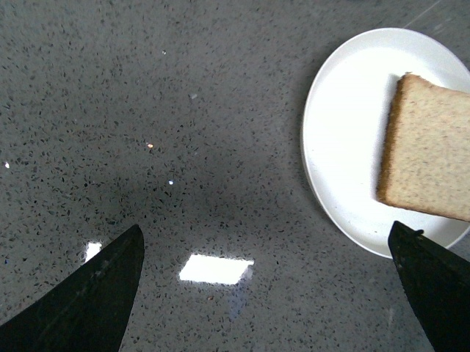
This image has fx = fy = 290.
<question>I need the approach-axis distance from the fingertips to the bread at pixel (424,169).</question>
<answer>Something like 0.129 m.</answer>
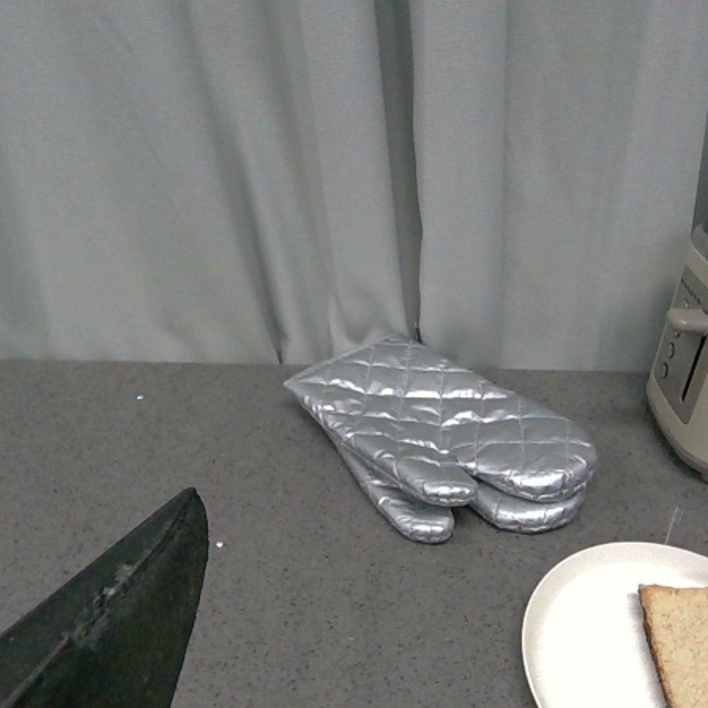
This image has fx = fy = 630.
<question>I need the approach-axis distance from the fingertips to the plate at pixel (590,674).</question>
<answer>Something like 0.167 m.</answer>
